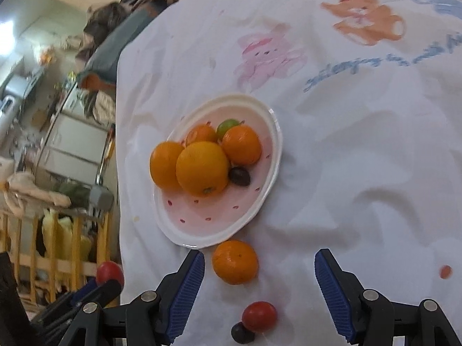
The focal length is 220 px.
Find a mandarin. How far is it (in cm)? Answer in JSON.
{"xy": [235, 261], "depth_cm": 18.5}
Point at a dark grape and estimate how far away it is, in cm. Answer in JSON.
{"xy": [242, 333], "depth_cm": 17.2}
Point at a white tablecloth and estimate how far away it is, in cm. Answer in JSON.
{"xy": [391, 175], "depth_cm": 14.7}
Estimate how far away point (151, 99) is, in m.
0.369
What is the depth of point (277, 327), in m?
0.171
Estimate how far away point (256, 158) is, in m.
0.225
